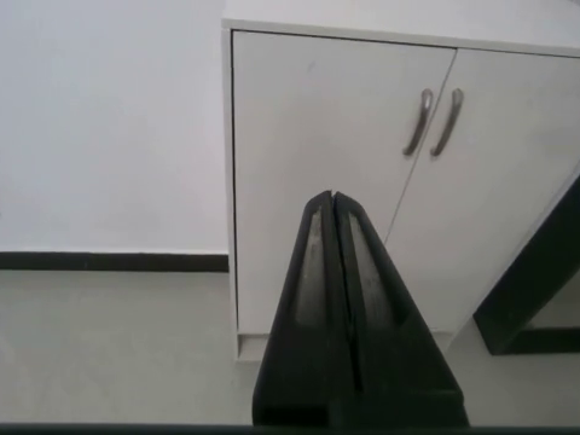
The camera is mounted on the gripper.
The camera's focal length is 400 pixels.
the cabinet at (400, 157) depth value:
49.1 cm
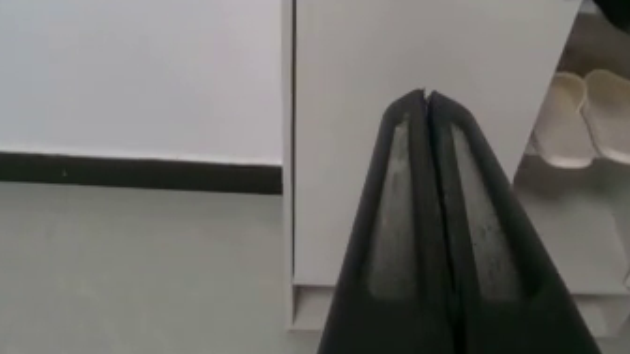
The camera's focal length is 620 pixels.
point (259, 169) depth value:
99.9 cm
